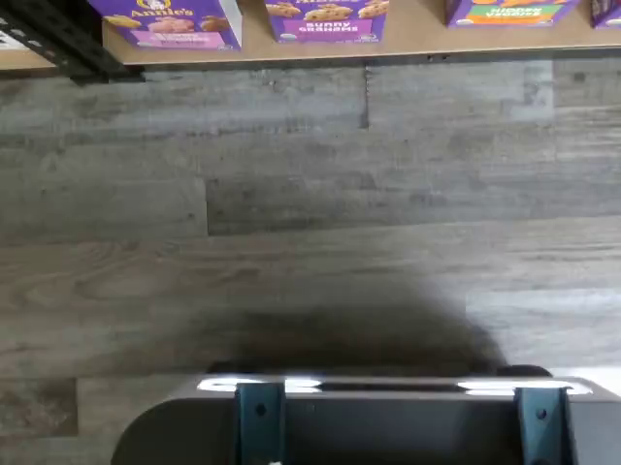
[request] camera to point (310, 329) distance pls
[reply] 843 millimetres.
[request] Estimate how far from the lens point (154, 77) is.
[reply] 858 millimetres.
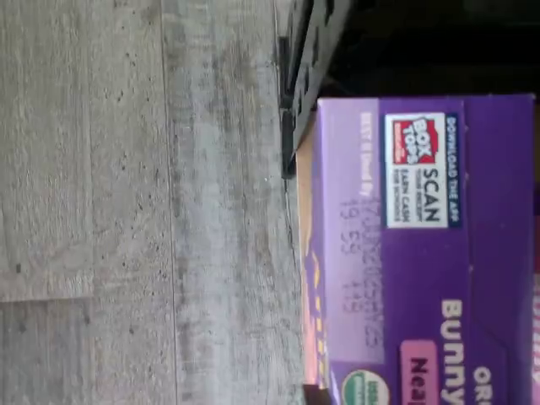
[request] camera to point (40, 147) distance pls
[reply] 380 millimetres.
[request] Estimate how far from the lens point (36, 98) is.
[reply] 382 millimetres.
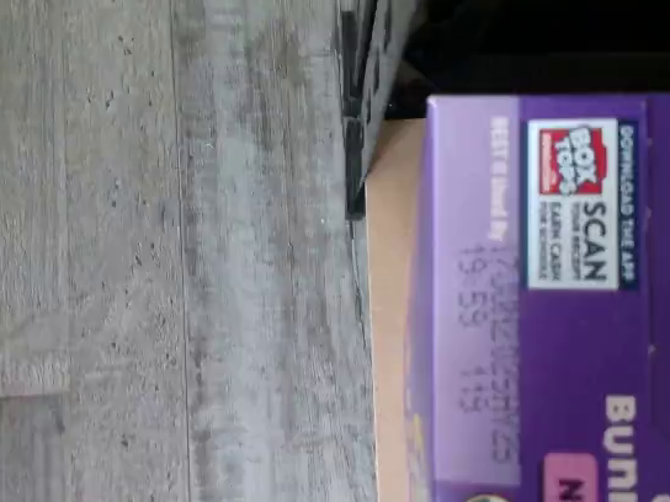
[request] camera to point (90, 282) distance pls
[reply] 378 millimetres.
[request] Estimate how far from the lens point (59, 368) is.
[reply] 373 millimetres.
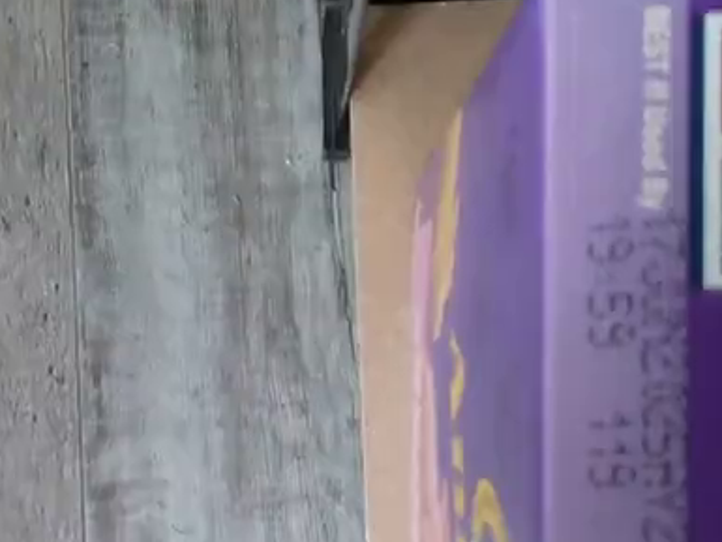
[request] camera to point (197, 218) distance pls
[reply] 376 millimetres.
[request] Estimate how far from the lens point (299, 182) is.
[reply] 379 millimetres.
